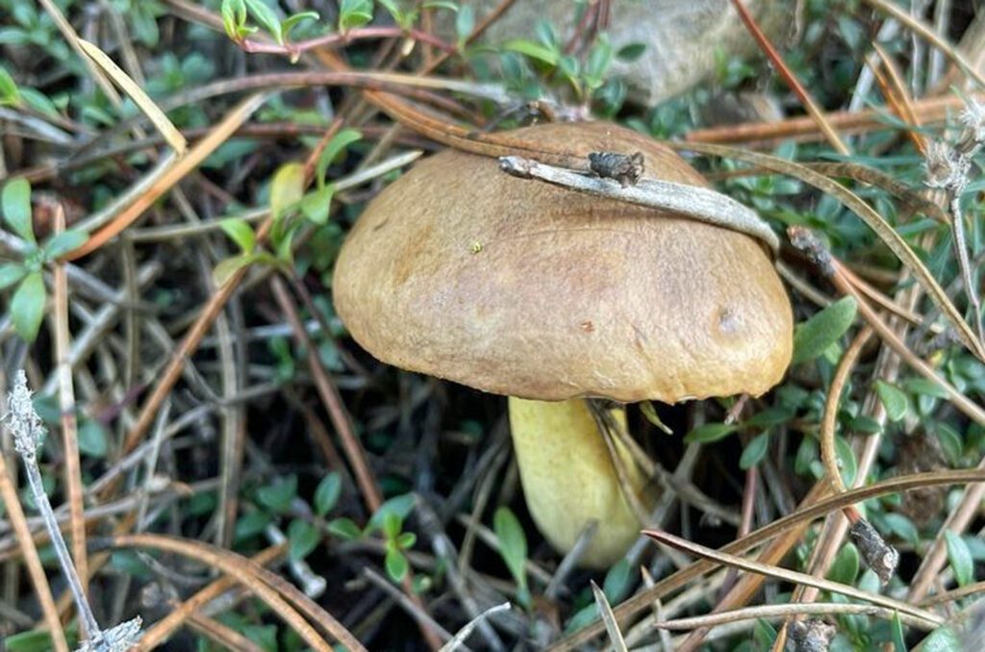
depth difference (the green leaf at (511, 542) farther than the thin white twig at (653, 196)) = 31 mm
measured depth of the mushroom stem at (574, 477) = 200 mm
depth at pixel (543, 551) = 213 mm
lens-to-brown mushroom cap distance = 161 mm
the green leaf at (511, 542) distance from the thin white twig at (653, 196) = 61 mm
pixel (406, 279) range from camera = 167 mm
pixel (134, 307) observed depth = 217 mm
